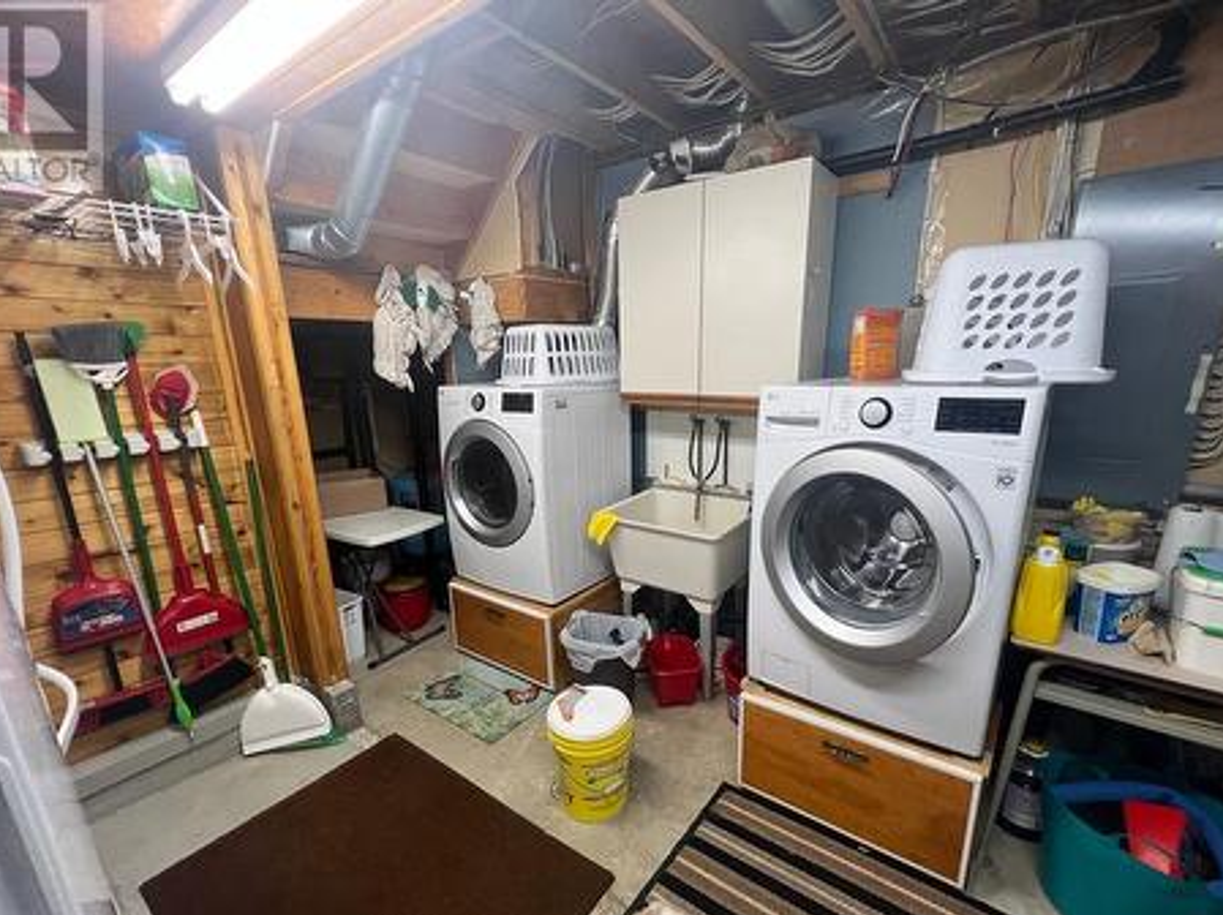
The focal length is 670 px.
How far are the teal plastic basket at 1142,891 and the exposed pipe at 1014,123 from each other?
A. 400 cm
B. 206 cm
B. 206 cm
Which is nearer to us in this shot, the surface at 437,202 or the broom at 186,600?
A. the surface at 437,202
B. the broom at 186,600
B. the broom at 186,600
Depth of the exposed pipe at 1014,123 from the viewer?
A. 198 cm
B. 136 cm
A. 198 cm
